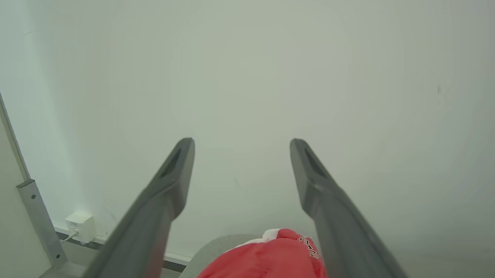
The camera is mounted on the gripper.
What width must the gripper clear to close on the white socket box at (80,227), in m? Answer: 0.083 meters
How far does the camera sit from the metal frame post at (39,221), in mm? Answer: 675 millimeters
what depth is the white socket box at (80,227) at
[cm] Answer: 77.1 centimeters
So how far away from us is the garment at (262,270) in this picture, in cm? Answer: 27.8 centimeters
